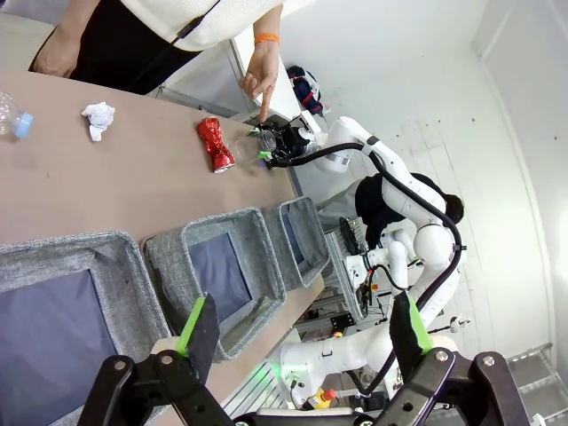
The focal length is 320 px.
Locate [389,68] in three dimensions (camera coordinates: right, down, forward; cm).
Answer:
(109.9, -158.5, 307.6)

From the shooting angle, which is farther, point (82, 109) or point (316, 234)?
point (316, 234)

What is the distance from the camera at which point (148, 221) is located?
19.74 inches

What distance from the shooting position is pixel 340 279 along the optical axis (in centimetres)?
186.5

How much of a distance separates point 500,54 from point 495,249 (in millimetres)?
2058

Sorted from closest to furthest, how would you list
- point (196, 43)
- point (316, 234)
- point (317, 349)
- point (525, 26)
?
point (196, 43)
point (317, 349)
point (316, 234)
point (525, 26)

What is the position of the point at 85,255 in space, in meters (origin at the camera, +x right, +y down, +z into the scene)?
(-0.258, 0.048, 0.358)

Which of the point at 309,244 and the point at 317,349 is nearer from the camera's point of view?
the point at 317,349

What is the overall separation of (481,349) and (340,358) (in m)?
3.48

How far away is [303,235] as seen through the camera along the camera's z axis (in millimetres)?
1041

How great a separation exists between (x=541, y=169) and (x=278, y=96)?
265.6cm

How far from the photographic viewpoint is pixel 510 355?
3110 millimetres

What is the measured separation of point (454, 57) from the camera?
9.418 feet

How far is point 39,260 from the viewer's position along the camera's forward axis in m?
0.30

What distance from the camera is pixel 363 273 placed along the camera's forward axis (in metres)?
2.03

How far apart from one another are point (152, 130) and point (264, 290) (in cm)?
41.4

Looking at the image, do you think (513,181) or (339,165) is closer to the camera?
(339,165)

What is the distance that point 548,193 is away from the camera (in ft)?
7.75

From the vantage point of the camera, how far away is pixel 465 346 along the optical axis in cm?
332.2

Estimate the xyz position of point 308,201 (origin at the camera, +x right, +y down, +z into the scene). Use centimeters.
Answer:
(7.0, -5.2, 101.7)

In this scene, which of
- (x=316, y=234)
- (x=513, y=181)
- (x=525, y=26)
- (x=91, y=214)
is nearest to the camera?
(x=91, y=214)

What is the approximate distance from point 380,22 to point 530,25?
3.956 ft

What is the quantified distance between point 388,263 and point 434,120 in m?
1.98
